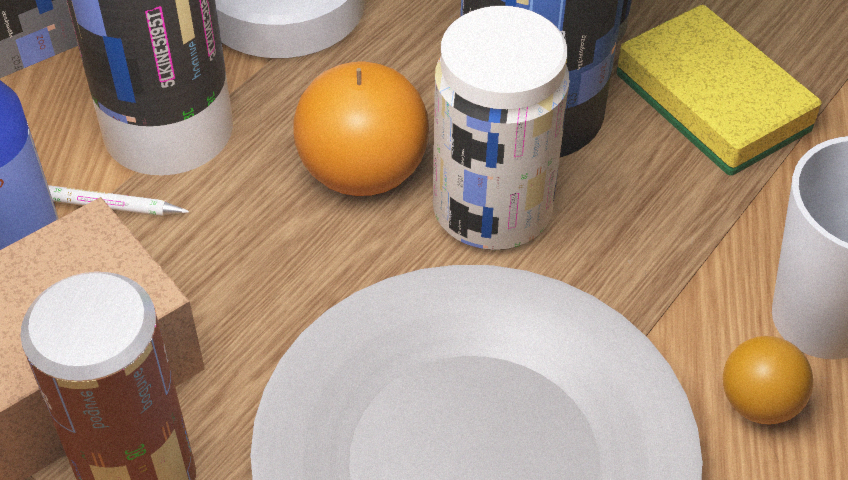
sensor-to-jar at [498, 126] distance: 630 millimeters
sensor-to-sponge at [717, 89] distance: 755 millimeters
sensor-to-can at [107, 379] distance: 506 millimeters
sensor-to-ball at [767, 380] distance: 616 millimeters
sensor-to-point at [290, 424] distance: 623 millimeters
